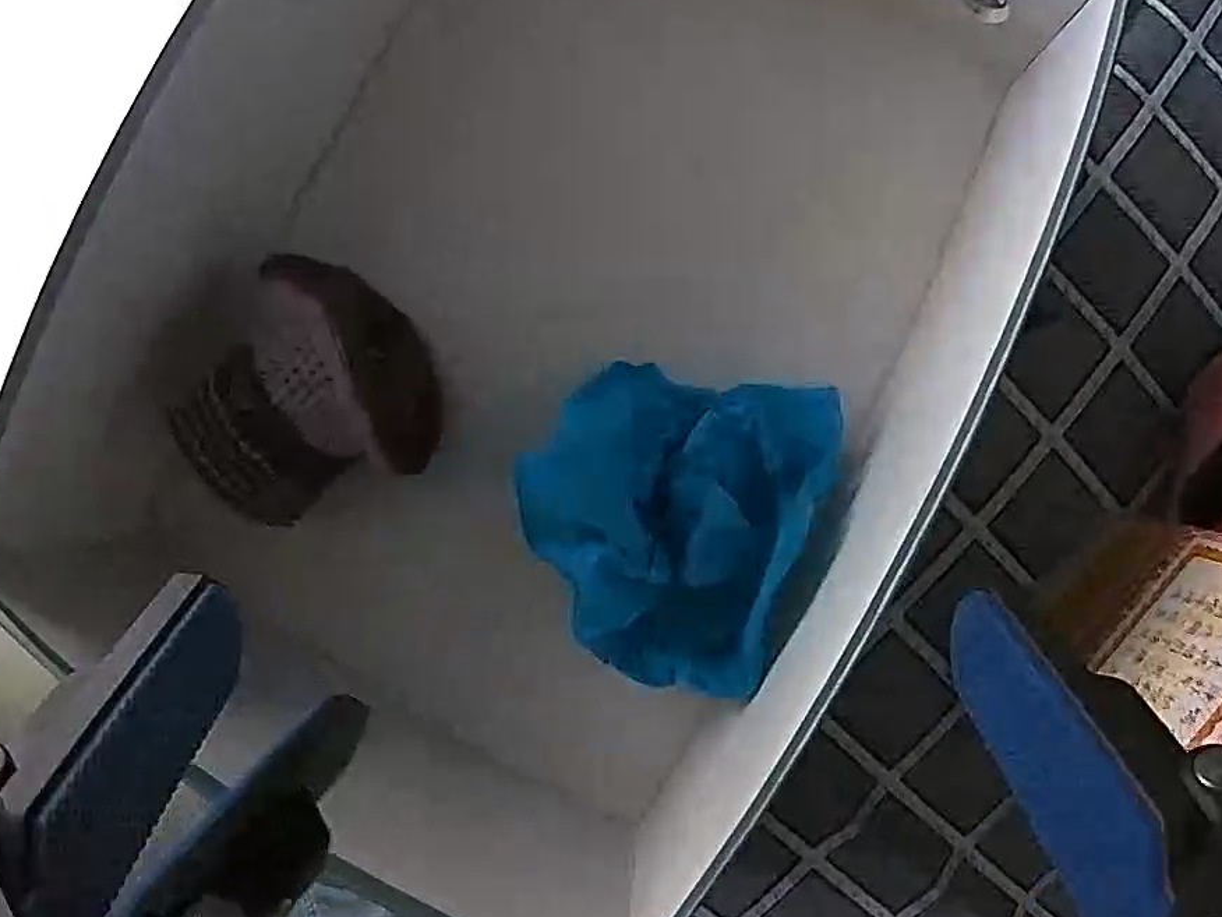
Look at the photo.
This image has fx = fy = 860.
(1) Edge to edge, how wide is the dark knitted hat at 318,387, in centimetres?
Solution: 6.7
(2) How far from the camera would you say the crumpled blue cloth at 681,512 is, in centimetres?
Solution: 22.0
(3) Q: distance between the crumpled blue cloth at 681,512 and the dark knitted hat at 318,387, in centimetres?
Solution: 10.1
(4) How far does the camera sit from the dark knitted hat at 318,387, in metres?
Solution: 0.221
